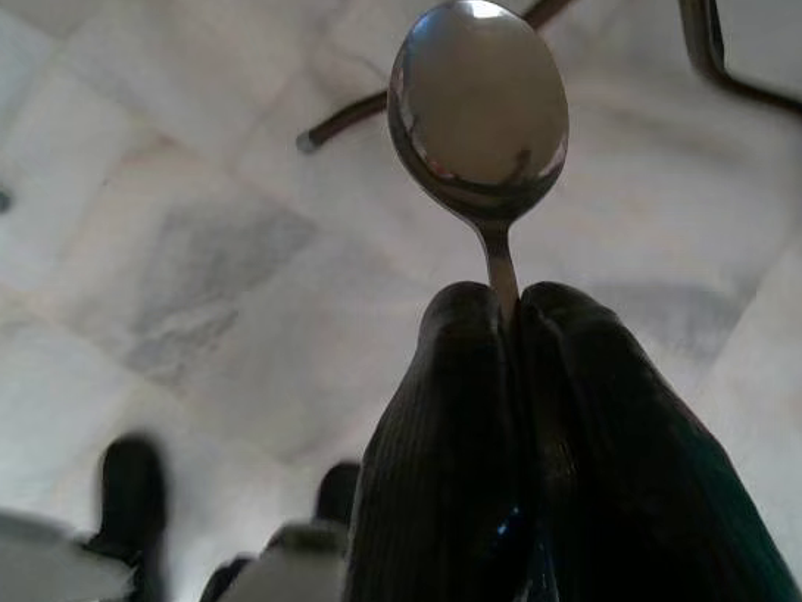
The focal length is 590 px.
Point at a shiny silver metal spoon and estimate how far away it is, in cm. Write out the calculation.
Location: (477, 102)
Endpoints: (428, 194), (566, 106)
Size in pixels = √((566 - 428)² + (194 - 106)²) = 164 px
Real size ≈ 3.4 cm
Distance from the camera = focal length × real size / size in pixels = 590 × 3.4 / 164 = 12.2 cm
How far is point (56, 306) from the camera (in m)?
0.685
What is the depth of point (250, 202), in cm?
71.0
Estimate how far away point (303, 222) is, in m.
0.701
